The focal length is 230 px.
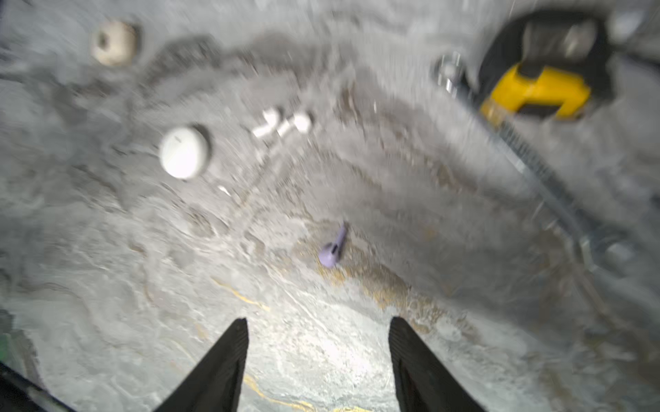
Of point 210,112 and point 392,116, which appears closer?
point 392,116

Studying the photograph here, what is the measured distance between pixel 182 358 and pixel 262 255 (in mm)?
121

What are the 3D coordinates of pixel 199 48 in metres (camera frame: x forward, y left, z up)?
(0.263, 0.135, 0.162)

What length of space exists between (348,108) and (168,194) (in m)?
0.204

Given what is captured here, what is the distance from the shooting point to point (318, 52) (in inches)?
8.72

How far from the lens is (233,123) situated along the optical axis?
0.237m

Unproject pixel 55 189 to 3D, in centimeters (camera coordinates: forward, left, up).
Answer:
(29.6, 33.8, 1.3)

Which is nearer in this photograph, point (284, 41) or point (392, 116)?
point (392, 116)

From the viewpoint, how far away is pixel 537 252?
0.513 feet

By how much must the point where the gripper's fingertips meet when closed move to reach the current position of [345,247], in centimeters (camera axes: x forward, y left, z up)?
(9.6, -2.3, 1.4)

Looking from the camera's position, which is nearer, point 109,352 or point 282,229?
point 282,229

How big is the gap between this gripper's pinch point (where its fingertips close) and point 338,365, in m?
0.112

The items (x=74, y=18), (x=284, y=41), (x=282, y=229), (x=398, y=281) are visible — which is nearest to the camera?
(x=398, y=281)

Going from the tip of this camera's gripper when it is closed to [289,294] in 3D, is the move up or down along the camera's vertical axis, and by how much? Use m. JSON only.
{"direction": "down", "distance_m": 0.025}

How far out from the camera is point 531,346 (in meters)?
0.151

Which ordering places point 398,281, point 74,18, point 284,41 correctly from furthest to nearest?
point 74,18 → point 284,41 → point 398,281

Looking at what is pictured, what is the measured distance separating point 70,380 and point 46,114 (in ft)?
1.066

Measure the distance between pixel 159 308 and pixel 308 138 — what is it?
0.707 ft

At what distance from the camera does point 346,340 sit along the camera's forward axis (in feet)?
0.592

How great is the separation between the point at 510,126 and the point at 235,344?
0.705ft

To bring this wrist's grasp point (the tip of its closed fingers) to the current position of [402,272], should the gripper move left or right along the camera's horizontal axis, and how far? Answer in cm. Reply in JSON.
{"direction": "right", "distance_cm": 6.5}

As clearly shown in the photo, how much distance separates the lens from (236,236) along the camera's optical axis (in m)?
0.218

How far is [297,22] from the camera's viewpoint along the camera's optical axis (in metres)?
0.232

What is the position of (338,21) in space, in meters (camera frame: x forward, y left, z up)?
(0.220, -0.020, 0.160)

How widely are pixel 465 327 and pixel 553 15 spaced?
0.197m

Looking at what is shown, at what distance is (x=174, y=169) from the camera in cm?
22.5

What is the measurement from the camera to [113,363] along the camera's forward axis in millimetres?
236
